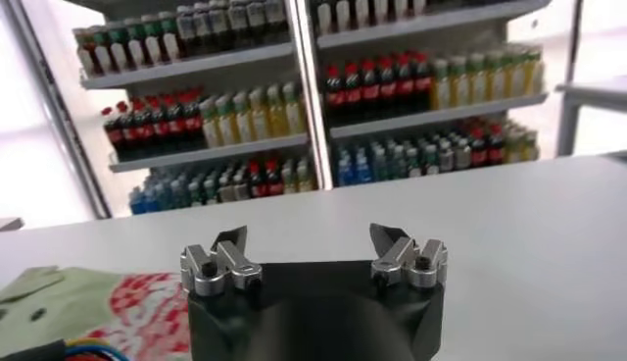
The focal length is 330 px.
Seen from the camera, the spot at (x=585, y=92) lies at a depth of 1.04 m.
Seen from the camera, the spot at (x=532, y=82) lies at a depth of 1.30 m.
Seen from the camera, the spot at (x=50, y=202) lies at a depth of 2.20 m.
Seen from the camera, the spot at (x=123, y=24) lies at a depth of 1.31 m.
